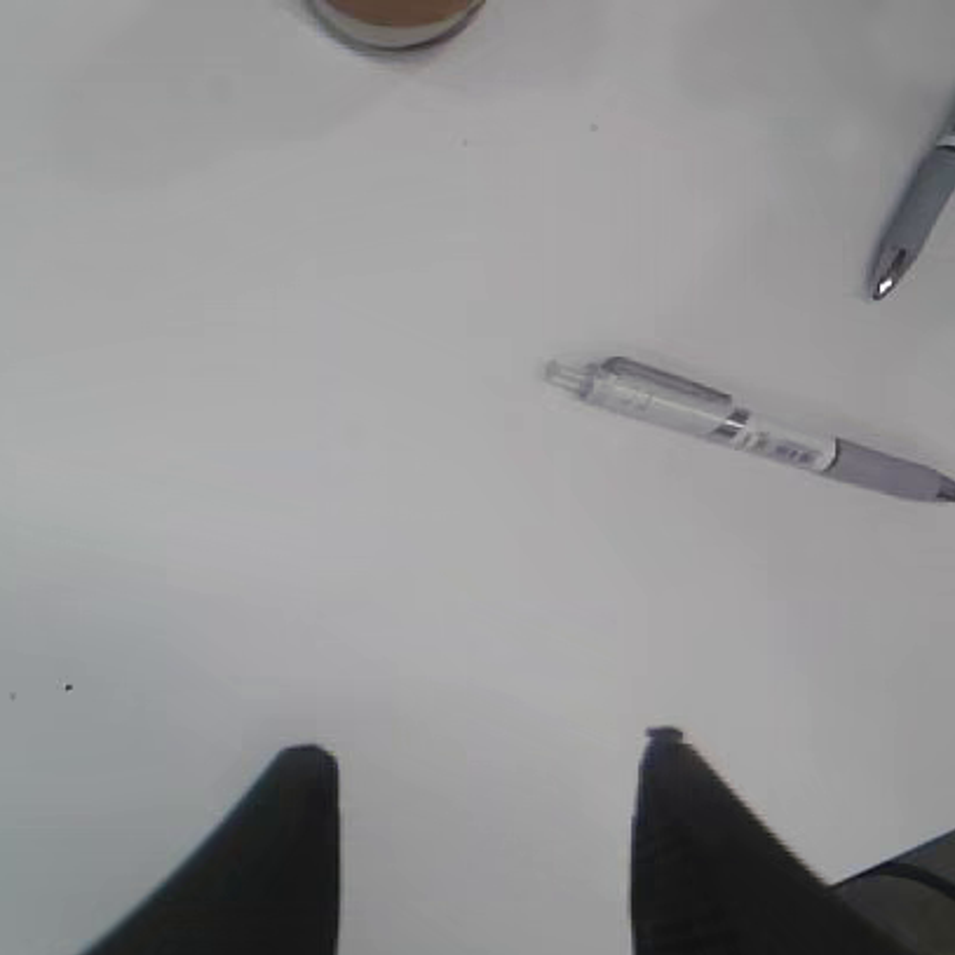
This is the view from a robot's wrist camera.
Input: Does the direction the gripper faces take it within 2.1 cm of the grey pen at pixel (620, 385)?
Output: No.
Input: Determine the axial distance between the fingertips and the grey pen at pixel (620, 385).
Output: 222 mm.
